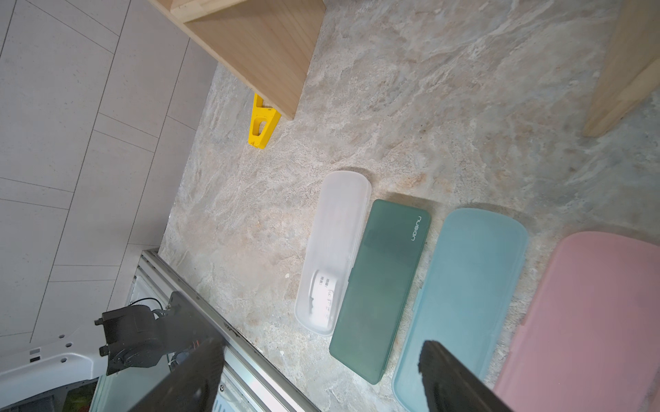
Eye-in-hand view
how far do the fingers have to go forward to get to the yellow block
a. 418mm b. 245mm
a

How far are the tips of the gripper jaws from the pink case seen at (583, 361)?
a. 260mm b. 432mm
a

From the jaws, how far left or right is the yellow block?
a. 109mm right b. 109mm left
b

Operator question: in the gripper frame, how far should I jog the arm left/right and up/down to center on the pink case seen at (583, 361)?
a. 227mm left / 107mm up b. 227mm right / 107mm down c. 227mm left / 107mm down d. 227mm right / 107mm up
b

